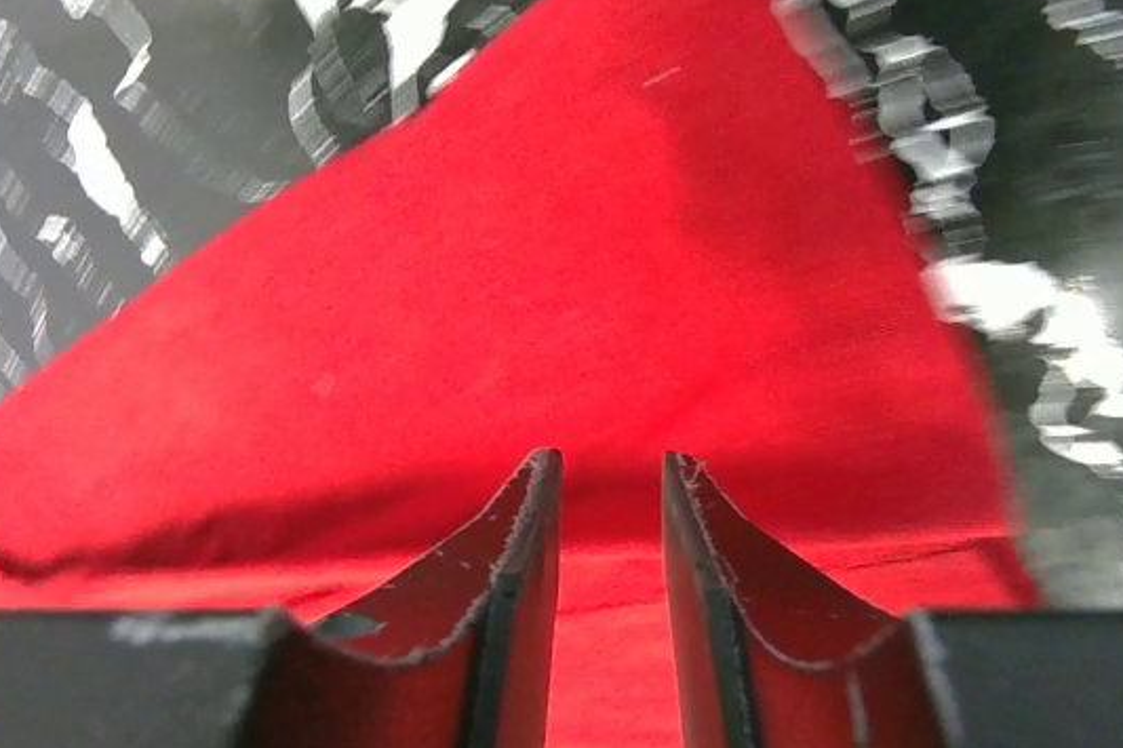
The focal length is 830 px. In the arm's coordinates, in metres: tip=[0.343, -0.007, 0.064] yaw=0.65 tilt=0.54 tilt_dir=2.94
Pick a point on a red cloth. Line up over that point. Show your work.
Red cloth: pixel (622, 251)
Where the gripper would land: (691, 353)
Offset right in the image ≈ -0.016 m
Offset up in the image ≈ 0.024 m
Image right, in the arm's axes = (cos(yaw), sin(yaw)) = (cos(0.65), sin(0.65)) = (0.796, 0.605)
Image up, in the arm's axes = (-sin(yaw), cos(yaw)) = (-0.605, 0.796)
Move = offset right × image right + offset up × image up = -0.016 × (0.796, 0.605) + 0.024 × (-0.605, 0.796) = (-0.027, 0.009) m
New position = tip + move = (0.343, -0.007) + (-0.027, 0.009) = (0.316, 0.002) m
Length of the move = √((-0.027)² + 0.009²) = 0.028 m
Lined up already (within 0.02 m)? 0.028 ≥ 0.02, so no
